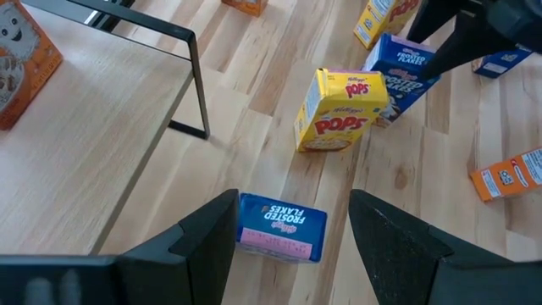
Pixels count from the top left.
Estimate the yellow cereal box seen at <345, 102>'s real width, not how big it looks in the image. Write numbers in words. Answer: Nine centimetres.
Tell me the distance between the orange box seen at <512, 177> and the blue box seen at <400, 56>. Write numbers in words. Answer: Twenty-one centimetres.
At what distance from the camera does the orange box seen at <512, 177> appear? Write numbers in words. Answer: Thirty-four centimetres.
